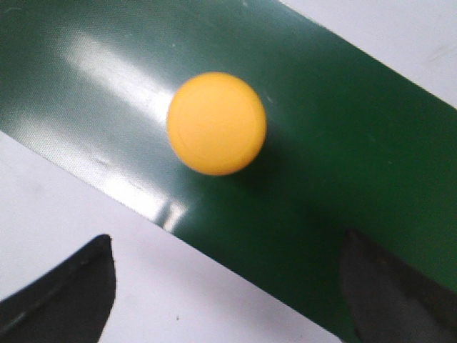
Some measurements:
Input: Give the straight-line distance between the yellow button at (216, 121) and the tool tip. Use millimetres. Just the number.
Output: 60
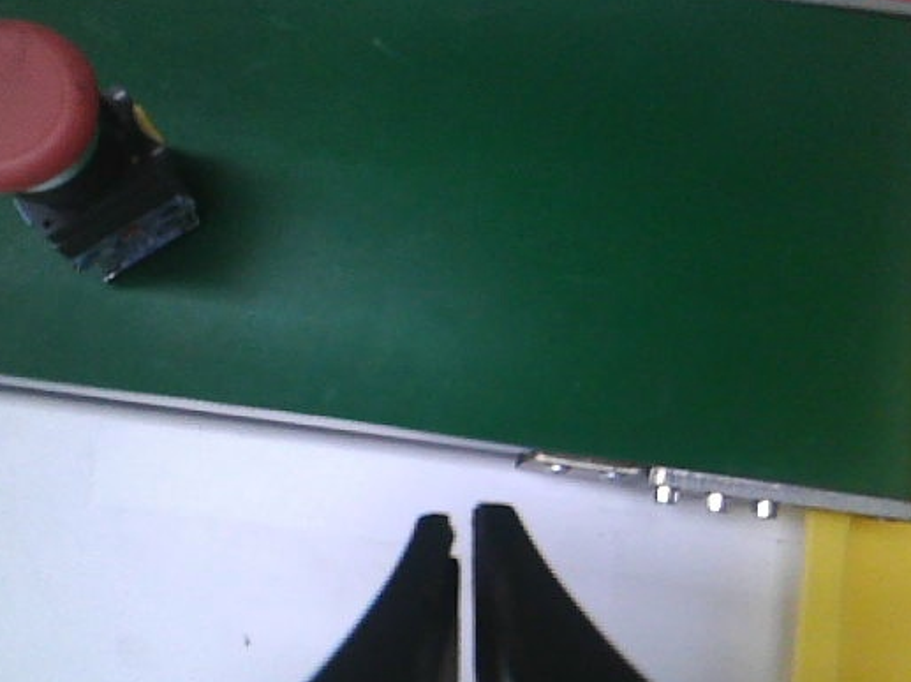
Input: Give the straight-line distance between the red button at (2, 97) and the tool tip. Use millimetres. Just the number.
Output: 143
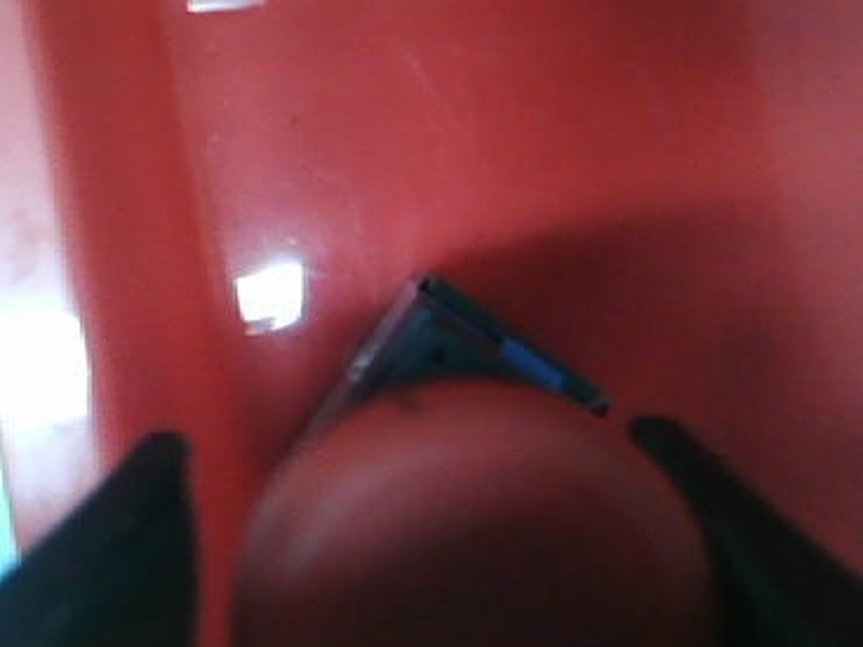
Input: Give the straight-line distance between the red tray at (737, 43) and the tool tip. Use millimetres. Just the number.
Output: 86
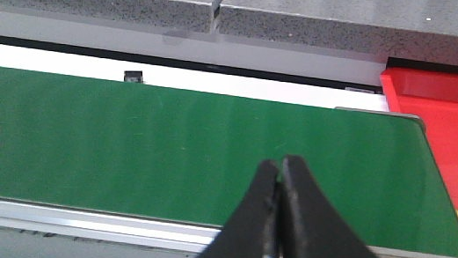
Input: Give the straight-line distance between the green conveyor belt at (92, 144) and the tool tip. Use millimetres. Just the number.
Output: 230
